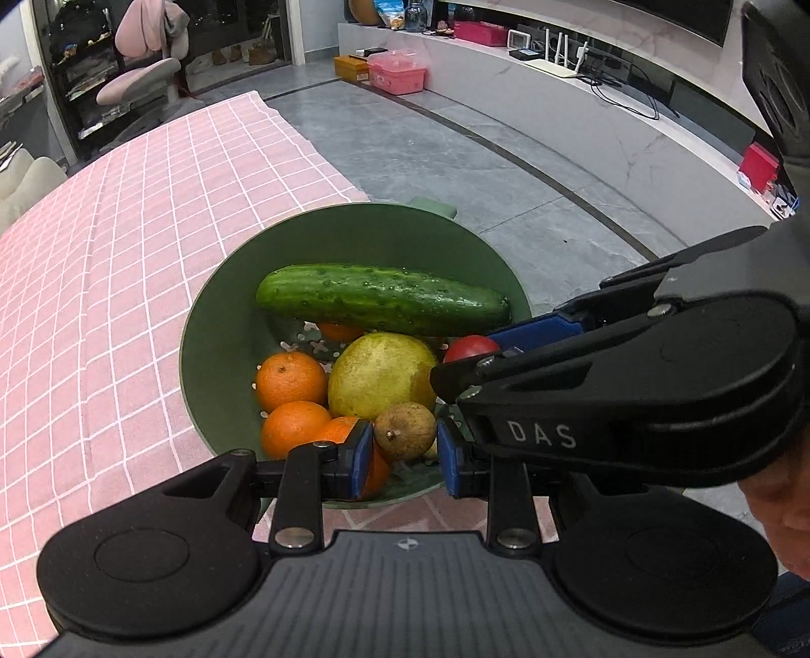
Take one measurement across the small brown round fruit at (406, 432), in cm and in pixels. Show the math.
True span ≈ 2.4 cm
Opposite edges: (401, 402), (411, 461)
Apparent span = sqrt((411 - 401)^2 + (461 - 402)^2) = 60 px
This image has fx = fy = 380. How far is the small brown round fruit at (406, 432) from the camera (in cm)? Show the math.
Depth = focal length * true span / apparent span = 380 * 2.4 / 60 = 15.2 cm
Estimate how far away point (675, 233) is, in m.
1.00
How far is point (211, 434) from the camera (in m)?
0.16
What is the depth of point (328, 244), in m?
0.25
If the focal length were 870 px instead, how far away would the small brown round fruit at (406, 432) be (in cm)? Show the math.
Depth = focal length * true span / apparent span = 870 * 2.4 / 60 = 34.8 cm
